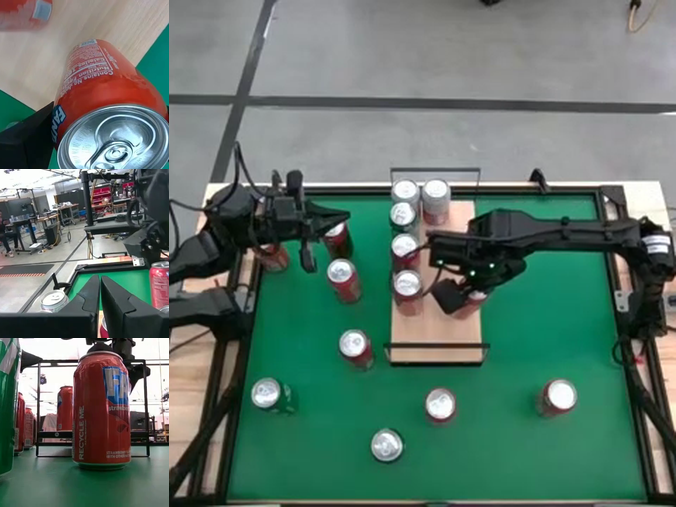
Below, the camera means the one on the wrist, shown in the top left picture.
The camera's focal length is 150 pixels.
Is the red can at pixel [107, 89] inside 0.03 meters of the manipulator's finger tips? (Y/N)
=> N
